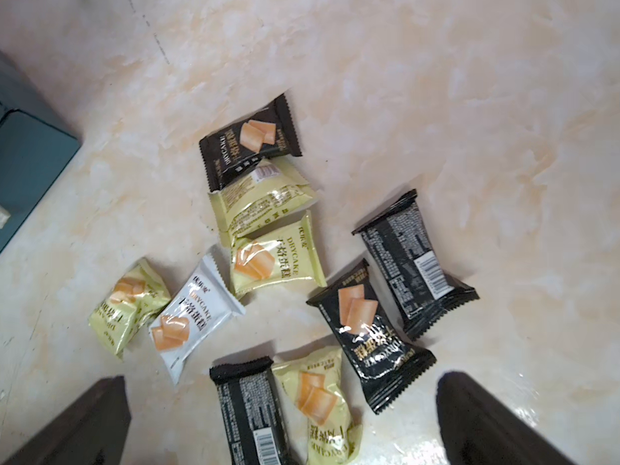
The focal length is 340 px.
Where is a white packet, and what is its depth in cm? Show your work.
Position in the image: (203, 302)
Edges: (159, 351), (224, 284)
Apparent span = √((224 − 159)² + (351 − 284)²) = 93 px
True span ≈ 7.1 cm
Distance from the camera = focal length × true span ÷ apparent span = 340 × 7.1 ÷ 93 = 26.0 cm
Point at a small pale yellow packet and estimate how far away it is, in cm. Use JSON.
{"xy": [307, 377], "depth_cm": 23.1}
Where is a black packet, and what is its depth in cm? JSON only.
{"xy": [430, 292], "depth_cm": 22.2}
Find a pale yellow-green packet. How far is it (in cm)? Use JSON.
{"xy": [137, 300], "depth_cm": 27.9}
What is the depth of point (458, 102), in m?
0.26
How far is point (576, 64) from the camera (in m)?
0.24
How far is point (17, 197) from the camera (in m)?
0.33
